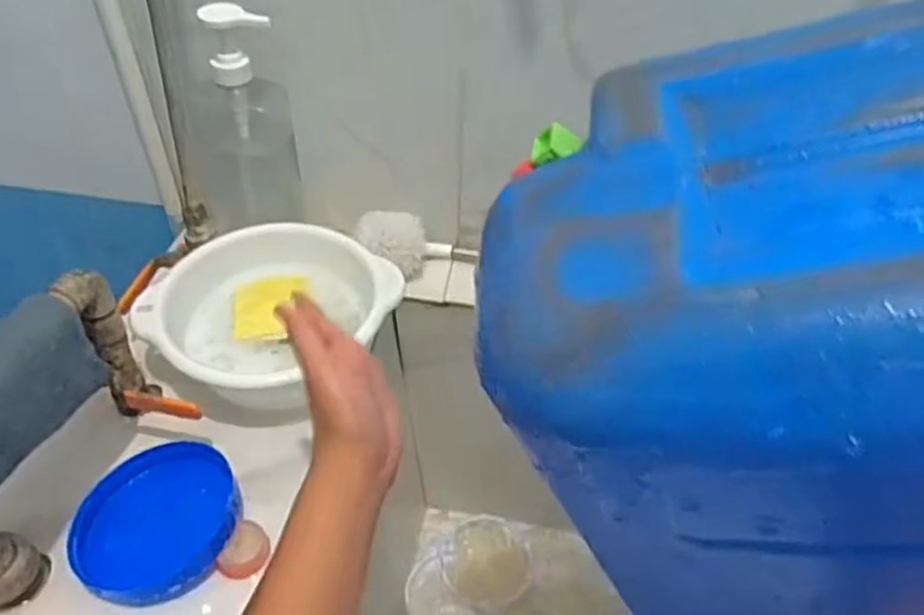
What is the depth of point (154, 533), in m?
0.51
